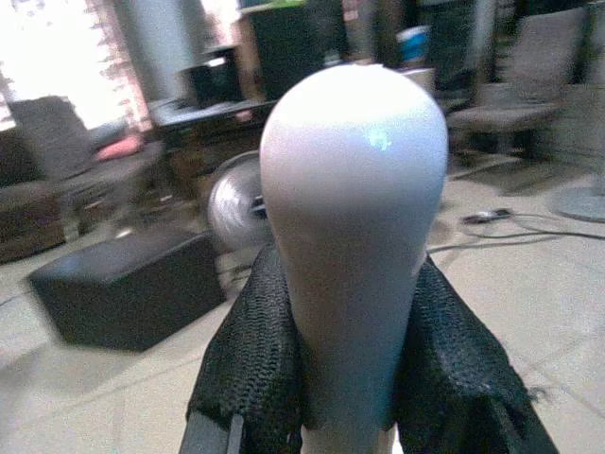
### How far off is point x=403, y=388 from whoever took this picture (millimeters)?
66mm.

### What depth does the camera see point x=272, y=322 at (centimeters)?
6.2cm.

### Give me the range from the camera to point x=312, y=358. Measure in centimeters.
6.2cm.

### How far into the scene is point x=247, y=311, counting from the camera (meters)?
0.064m.

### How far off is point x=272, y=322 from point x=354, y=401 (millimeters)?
20mm.

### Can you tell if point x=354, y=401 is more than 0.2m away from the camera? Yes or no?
No.

